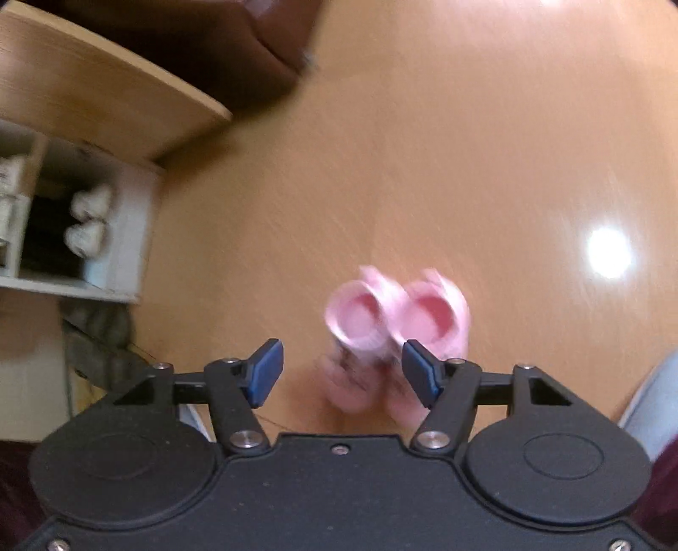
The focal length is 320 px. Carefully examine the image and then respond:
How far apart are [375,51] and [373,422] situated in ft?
1.64

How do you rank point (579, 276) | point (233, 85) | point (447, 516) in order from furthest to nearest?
point (233, 85) > point (579, 276) > point (447, 516)

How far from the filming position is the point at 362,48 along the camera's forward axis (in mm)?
398

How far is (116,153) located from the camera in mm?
409

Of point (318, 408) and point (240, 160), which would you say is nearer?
point (318, 408)

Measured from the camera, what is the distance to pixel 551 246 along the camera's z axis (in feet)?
0.84

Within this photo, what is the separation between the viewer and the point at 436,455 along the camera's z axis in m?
0.05

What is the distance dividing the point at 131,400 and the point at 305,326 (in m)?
0.29

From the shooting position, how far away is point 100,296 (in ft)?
1.51

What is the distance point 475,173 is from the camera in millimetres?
299

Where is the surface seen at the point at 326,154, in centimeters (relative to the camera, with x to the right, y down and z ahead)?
(-2.1, -16.1, 38.5)

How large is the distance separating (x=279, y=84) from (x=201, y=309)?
1.119ft

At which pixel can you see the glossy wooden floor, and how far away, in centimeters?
[423, 169], 32.5 centimeters

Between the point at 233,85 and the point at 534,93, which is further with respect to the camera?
the point at 233,85

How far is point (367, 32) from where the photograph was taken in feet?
1.32

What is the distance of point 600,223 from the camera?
231 millimetres

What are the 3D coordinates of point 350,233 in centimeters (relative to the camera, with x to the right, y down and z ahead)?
(0.9, -5.1, 35.2)

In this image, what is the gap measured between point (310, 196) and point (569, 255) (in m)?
0.31
